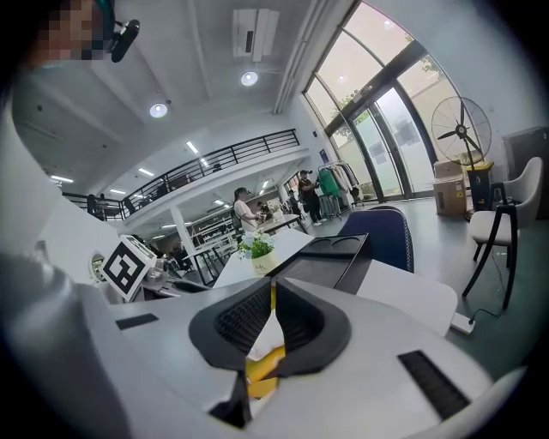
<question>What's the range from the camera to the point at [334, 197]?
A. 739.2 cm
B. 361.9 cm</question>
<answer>B.</answer>
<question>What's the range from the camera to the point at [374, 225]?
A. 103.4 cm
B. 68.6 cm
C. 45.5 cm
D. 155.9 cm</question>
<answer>C.</answer>
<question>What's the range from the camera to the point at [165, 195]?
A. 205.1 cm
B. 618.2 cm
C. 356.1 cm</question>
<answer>C.</answer>
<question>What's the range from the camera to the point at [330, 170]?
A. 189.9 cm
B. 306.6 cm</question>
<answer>B.</answer>
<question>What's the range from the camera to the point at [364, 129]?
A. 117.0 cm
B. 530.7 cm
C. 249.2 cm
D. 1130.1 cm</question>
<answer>C.</answer>
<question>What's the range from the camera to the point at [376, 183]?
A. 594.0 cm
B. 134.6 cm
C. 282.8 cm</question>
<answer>C.</answer>
